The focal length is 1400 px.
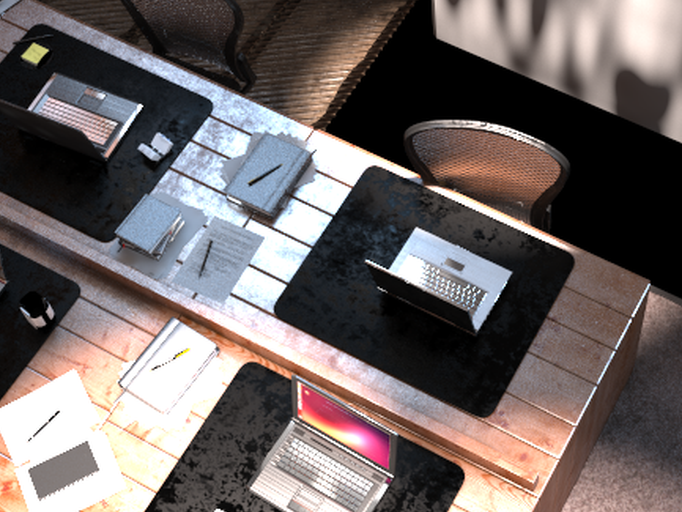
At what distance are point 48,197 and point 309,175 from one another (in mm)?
941

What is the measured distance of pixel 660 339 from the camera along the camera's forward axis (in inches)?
215

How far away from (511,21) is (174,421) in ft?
7.17

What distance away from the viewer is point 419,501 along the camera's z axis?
450cm

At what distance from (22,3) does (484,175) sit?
2.01 metres

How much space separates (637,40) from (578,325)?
1.28m

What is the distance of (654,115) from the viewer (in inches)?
224

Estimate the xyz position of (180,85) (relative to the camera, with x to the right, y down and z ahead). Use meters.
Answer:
(-0.61, -0.65, 5.35)

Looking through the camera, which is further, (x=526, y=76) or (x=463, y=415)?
(x=526, y=76)

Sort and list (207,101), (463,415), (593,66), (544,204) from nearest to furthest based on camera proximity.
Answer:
(463,415) < (544,204) < (207,101) < (593,66)

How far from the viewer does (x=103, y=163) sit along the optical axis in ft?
17.1

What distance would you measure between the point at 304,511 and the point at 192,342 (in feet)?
2.29

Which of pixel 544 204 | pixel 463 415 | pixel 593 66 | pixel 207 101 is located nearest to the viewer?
pixel 463 415

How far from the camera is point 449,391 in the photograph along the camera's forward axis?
4660 mm

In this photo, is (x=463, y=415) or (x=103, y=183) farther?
(x=103, y=183)

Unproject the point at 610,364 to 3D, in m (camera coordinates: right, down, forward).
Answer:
(0.91, 0.37, 4.69)

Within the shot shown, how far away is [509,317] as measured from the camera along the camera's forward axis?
4.77 m

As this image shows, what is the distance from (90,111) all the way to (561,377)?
203 centimetres

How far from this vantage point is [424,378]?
4693 mm

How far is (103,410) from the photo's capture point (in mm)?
4764

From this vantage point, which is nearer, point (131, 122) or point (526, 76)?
point (131, 122)

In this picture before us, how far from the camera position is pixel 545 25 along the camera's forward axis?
559 cm

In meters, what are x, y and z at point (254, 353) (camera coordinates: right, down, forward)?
(-0.29, 0.32, 4.80)
